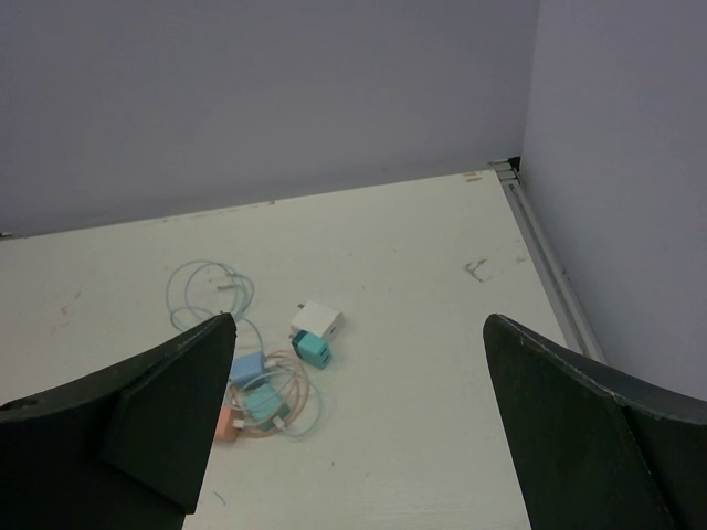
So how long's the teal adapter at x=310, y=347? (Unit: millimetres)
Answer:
59 mm
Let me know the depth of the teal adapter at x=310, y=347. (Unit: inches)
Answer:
22.6 in
